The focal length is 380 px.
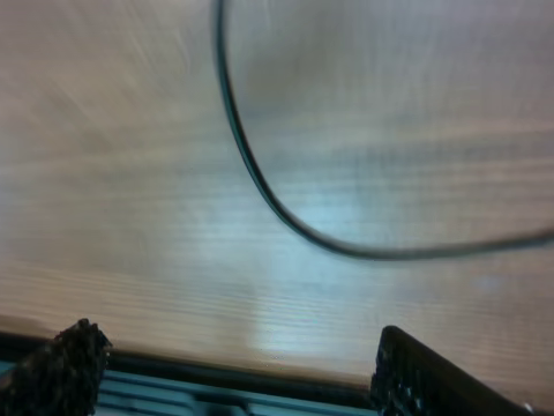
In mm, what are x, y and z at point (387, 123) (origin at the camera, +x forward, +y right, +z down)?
(192, 55, -42)

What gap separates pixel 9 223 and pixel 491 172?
0.303 metres

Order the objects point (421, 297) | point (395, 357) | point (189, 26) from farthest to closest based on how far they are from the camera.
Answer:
point (421, 297)
point (189, 26)
point (395, 357)

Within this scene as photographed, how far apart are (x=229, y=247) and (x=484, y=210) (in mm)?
147

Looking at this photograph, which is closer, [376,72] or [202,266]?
[376,72]

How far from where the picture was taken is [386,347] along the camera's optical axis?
0.093 meters

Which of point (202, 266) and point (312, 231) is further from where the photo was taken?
point (202, 266)

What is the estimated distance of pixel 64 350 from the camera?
7.1cm

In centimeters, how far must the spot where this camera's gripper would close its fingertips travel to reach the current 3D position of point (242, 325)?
18.6

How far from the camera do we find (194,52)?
182mm

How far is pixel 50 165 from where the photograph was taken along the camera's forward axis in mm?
222

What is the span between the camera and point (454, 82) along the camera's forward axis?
180 mm

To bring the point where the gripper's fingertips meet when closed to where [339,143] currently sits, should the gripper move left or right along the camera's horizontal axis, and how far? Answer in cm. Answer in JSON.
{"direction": "right", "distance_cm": 4.1}

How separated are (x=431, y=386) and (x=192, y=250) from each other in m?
0.191

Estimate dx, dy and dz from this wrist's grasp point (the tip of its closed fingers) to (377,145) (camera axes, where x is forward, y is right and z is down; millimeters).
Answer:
(103, 60, -67)

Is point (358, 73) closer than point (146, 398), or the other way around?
point (358, 73)

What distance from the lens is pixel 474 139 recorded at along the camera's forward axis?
7.56 inches

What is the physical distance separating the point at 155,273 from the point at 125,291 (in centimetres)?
3.4

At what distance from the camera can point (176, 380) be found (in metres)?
0.299

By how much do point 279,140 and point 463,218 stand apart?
110mm

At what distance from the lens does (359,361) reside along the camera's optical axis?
0.909 ft

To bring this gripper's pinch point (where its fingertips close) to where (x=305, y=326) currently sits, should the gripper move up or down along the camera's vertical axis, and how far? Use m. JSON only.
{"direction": "down", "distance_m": 0.049}

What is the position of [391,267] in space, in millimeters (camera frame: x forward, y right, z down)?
(234, 69, 36)

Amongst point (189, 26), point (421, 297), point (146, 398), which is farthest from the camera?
point (146, 398)

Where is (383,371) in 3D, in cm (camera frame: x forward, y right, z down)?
(9.4, 2.6, 4.0)

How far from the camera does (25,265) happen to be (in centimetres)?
26.7

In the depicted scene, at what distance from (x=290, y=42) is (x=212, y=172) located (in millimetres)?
81
